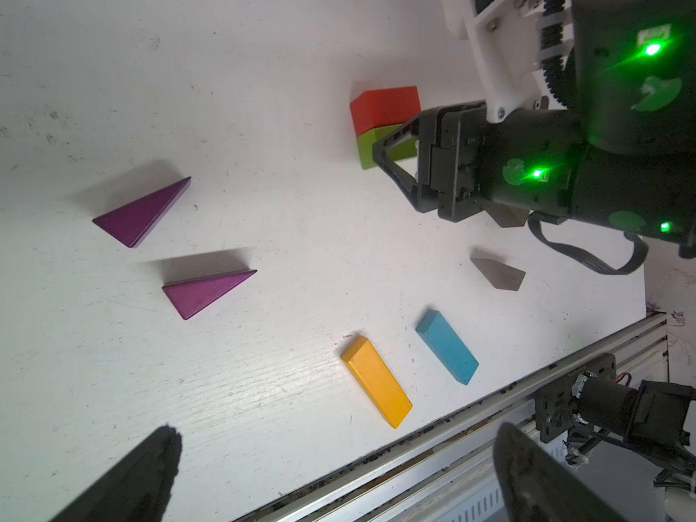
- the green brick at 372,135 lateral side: right
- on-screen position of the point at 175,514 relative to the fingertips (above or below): below
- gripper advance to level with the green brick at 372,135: 23.9 cm
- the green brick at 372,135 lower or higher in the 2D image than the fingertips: higher
